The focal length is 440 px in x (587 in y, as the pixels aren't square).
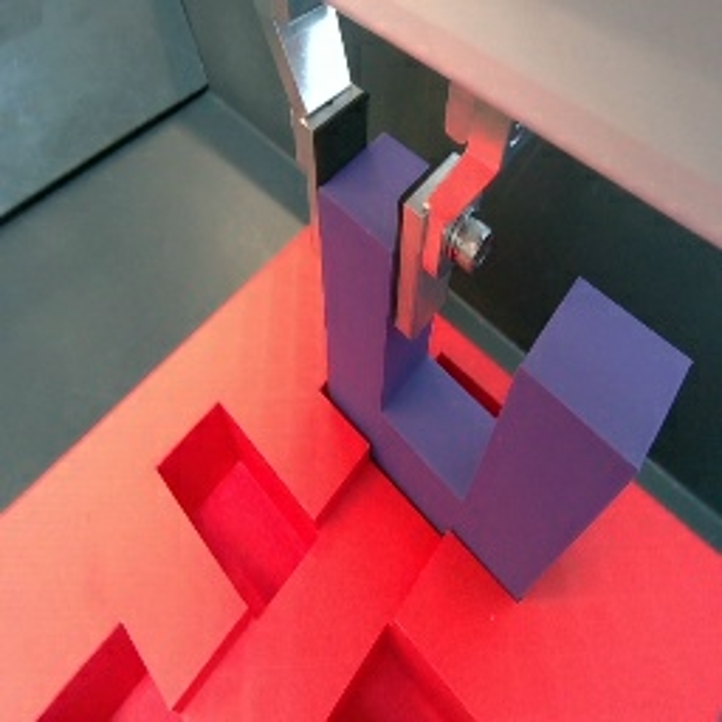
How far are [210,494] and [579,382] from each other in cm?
18.2

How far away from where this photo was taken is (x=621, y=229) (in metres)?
0.217

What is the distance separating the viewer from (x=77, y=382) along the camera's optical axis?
10.52 inches

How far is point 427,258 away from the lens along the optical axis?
118 mm

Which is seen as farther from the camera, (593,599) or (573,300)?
(593,599)

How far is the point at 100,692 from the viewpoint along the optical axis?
16.8 cm

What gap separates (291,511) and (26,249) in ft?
0.869

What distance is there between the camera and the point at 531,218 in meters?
0.246

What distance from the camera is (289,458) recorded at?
187 mm

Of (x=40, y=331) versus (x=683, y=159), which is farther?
(x=40, y=331)

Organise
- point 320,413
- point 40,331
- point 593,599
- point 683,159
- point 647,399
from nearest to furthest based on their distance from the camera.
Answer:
1. point 683,159
2. point 647,399
3. point 593,599
4. point 320,413
5. point 40,331

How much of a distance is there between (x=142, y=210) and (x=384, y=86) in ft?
0.640

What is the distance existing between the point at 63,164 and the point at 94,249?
3.02 inches

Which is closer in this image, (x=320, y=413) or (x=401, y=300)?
(x=401, y=300)

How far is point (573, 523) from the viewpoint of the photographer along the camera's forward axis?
4.66 inches

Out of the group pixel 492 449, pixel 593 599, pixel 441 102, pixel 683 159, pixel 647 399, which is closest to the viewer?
pixel 683 159

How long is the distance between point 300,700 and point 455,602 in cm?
6.2

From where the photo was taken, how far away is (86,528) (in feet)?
0.570

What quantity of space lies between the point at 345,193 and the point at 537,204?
0.152 meters

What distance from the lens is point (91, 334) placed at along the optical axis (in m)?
0.284

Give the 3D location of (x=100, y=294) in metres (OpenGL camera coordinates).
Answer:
(-0.173, 0.034, -0.298)

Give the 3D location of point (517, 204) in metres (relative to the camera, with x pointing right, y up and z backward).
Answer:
(0.093, 0.067, -0.249)

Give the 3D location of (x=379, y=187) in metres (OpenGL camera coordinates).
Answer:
(0.008, 0.040, -0.136)
